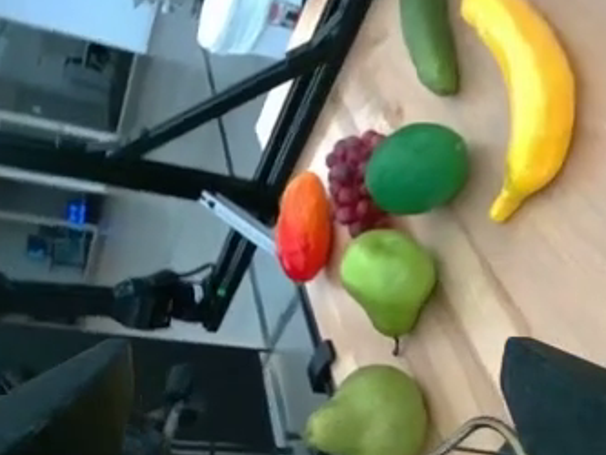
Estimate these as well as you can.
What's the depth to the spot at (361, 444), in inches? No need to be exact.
17 inches

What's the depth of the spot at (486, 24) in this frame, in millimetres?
428 millimetres

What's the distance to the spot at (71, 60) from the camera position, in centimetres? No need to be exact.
488 centimetres

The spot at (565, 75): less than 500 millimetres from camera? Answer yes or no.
yes

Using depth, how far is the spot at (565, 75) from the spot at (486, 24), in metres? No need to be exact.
0.07 metres

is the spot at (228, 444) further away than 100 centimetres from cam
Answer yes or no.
yes

